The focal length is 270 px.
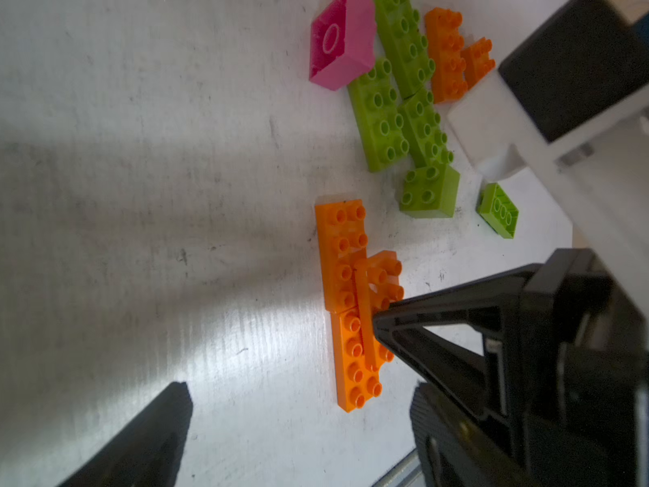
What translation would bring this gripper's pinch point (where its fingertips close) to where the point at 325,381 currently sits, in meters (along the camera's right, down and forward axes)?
(0.009, 0.033, 0.081)

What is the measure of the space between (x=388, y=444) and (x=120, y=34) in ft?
0.942

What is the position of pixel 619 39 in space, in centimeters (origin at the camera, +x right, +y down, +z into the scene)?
(8.1, -5.3, 8.3)

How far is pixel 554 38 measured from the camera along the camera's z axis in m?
0.091

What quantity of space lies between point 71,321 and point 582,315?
0.189 m

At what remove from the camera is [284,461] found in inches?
6.29

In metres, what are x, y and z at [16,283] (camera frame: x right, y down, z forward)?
(-0.108, 0.013, 0.086)

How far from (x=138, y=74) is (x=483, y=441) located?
164 millimetres

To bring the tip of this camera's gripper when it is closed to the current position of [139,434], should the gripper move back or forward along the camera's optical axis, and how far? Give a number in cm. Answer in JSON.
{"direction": "back", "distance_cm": 2.9}

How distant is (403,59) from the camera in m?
0.193

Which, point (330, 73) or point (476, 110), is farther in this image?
point (330, 73)

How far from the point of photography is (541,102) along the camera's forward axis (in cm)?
9.6

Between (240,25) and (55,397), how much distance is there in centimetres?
17.0

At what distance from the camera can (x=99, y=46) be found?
0.097 meters

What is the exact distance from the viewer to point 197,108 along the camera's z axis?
120 millimetres

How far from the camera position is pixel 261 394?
148 mm

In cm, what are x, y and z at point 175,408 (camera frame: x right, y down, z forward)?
(-4.7, 4.8, 8.1)

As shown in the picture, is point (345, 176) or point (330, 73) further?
point (345, 176)

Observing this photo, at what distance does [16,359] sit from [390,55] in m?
0.247

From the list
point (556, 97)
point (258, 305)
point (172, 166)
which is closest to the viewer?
point (556, 97)

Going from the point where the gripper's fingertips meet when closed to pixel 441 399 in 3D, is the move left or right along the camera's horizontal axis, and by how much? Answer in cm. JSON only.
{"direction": "right", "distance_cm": 4.4}

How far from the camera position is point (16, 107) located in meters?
0.084

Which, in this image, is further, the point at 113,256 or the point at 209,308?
the point at 209,308

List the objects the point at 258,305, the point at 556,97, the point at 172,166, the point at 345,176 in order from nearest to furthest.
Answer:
the point at 556,97 → the point at 172,166 → the point at 258,305 → the point at 345,176

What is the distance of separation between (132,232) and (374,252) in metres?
0.147

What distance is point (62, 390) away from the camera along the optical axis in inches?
3.74

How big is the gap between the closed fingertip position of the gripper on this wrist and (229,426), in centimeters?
7.1
